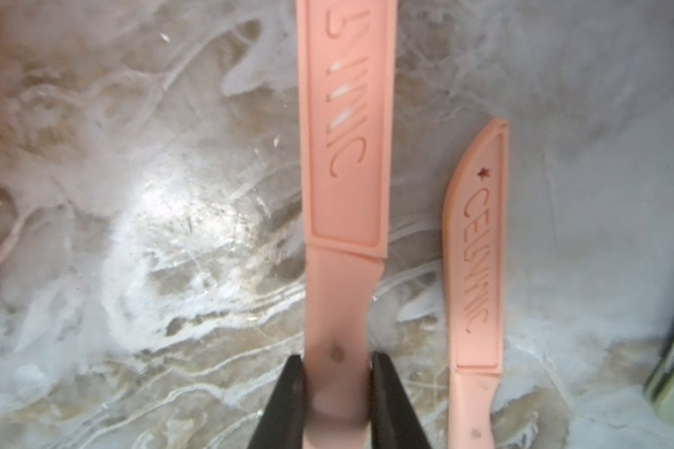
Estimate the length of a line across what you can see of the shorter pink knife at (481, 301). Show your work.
Actual span ≈ 2.0 cm
Opposite edges: (446, 300), (502, 302)
Apparent span = √((502 - 446)² + (302 - 300)²) = 56 px
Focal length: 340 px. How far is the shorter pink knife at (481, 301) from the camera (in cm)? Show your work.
Depth = focal length × actual span / apparent span = 340 × 2.0 / 56 = 12.1 cm
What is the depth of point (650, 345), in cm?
13.1
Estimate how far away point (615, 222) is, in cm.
11.5
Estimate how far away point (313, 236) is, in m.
0.08
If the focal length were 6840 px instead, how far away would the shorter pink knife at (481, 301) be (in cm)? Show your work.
Depth = focal length × actual span / apparent span = 6840 × 2.0 / 56 = 244.3 cm
